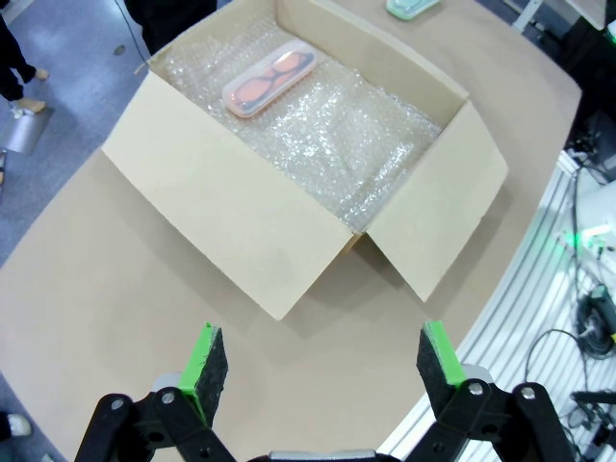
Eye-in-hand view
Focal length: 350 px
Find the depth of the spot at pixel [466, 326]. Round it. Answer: Close to 44cm.
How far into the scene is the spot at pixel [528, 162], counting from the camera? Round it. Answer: Roughly 52cm.
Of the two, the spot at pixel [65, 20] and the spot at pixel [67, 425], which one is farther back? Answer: The spot at pixel [65, 20] lies farther out.
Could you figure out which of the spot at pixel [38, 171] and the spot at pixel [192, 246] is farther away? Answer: The spot at pixel [38, 171], by depth.
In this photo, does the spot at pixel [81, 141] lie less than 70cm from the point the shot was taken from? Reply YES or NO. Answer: NO
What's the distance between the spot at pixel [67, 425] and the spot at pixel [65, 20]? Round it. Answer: approx 256cm
